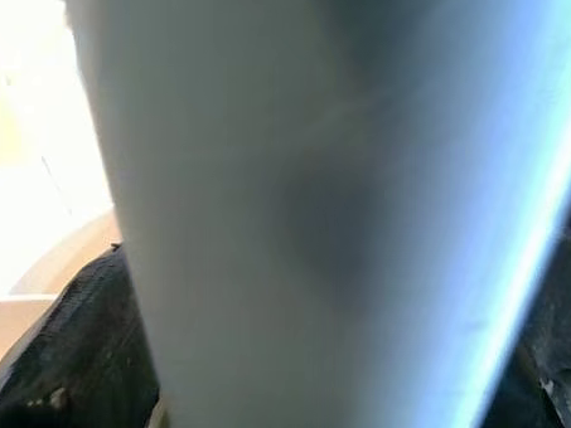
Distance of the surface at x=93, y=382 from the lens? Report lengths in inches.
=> 2.5
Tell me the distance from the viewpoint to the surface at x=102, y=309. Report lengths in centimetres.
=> 6.8
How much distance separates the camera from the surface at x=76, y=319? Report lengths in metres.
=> 0.067
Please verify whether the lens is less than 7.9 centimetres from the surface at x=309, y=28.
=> yes
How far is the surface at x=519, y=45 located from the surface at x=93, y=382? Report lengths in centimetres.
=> 6.0
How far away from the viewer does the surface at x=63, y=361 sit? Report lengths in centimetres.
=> 6.2
